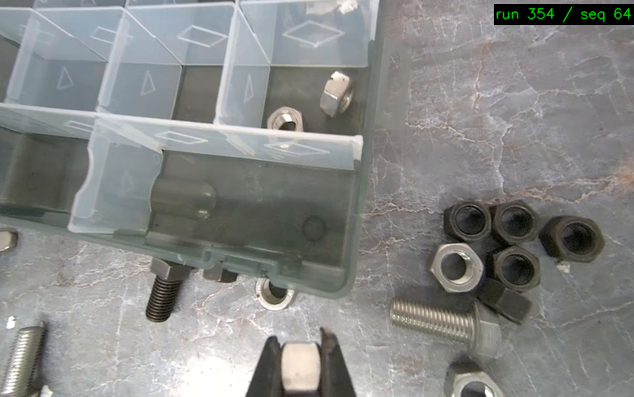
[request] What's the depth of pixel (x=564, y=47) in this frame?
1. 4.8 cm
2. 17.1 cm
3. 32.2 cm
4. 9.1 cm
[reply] 2
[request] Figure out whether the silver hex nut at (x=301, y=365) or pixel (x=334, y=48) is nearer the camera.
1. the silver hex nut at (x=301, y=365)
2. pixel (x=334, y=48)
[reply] 1
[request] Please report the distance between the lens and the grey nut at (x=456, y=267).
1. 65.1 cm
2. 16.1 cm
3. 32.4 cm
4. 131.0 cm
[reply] 2
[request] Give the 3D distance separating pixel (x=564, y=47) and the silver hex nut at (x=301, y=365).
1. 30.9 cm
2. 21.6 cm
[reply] 2
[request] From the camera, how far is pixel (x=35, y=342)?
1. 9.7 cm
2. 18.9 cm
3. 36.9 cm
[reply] 2
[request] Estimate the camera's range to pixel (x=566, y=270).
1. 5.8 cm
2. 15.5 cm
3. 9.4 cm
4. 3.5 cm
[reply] 2
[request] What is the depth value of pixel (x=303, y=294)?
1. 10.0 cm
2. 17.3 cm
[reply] 2
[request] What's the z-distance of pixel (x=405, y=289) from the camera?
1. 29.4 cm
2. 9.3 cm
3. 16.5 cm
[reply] 3
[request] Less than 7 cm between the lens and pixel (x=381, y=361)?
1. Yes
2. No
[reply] 2
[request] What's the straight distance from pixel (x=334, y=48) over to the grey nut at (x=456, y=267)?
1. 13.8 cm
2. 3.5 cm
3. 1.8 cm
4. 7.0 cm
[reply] 1
